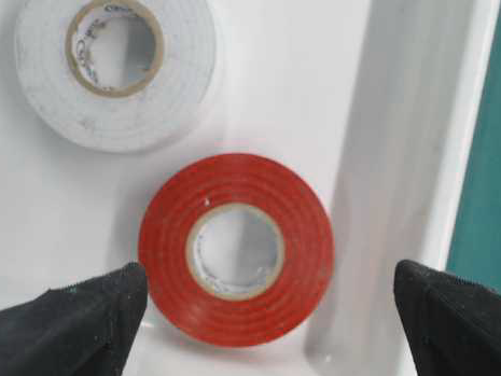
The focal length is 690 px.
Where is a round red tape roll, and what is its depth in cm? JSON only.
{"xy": [221, 180], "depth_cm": 25.0}
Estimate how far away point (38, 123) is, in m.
0.276
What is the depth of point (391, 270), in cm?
25.1
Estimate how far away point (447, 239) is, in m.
0.232
